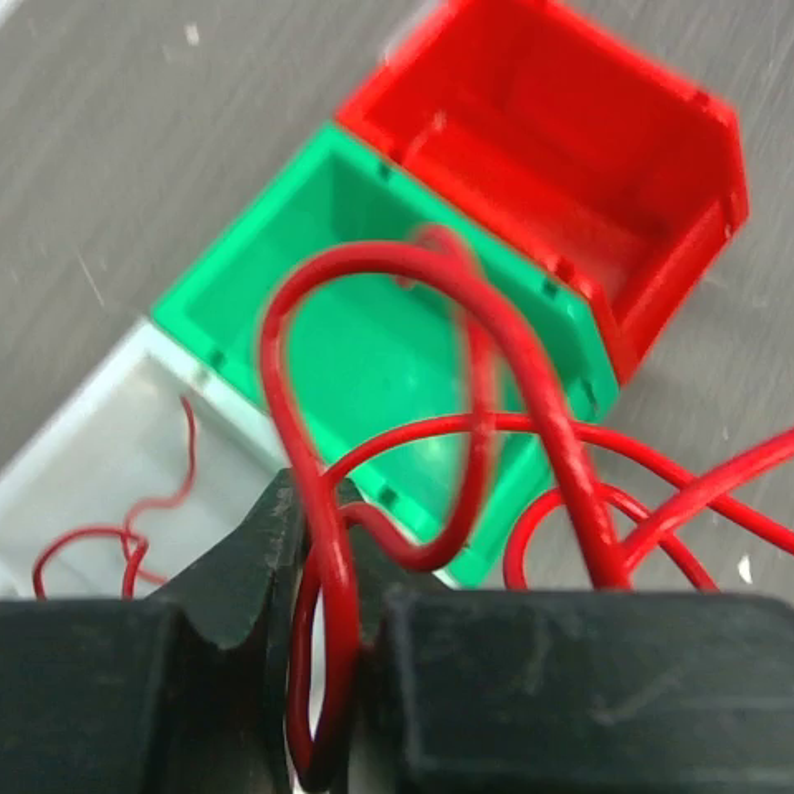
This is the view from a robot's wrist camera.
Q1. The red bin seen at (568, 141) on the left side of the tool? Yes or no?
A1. no

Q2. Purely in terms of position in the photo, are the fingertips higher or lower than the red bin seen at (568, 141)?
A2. lower

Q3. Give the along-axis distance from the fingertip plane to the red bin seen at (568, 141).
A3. 27.9 cm

